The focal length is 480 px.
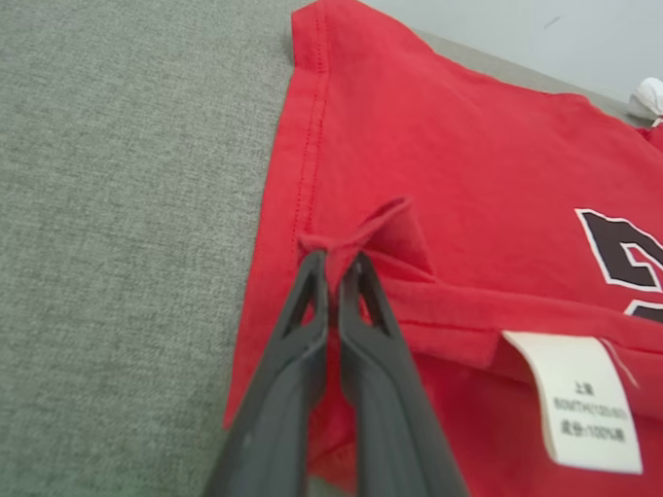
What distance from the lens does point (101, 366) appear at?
11.1 centimetres

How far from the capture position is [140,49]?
182 millimetres

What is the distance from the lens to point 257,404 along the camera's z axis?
6.7cm

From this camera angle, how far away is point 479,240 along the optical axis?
0.566 ft

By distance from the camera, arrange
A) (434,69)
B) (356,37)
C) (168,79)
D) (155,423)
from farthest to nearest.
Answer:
1. (434,69)
2. (356,37)
3. (168,79)
4. (155,423)

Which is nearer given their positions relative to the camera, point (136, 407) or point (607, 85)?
point (136, 407)

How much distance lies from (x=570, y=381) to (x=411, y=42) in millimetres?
183

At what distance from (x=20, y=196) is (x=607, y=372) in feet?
0.503

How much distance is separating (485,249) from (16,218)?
147 mm

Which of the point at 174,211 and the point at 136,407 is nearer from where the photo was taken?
the point at 136,407

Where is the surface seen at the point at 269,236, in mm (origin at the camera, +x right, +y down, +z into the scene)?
(-19, -4, 144)

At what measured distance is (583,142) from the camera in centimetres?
25.4

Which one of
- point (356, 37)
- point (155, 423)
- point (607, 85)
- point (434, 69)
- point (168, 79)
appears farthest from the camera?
point (607, 85)

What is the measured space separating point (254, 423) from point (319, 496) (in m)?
0.059

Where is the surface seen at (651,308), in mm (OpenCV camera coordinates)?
(121, 23, 180)

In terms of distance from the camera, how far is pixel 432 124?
0.201 m

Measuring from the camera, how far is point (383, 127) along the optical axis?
0.614 ft

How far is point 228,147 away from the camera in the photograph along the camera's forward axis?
16.3cm

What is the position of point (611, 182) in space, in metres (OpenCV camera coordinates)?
(0.140, -0.033, 0.236)

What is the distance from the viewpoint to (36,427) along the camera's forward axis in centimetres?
10.0

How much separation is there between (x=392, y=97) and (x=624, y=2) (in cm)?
41.3

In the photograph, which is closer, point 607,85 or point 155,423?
point 155,423

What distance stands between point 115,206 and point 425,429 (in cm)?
10.9
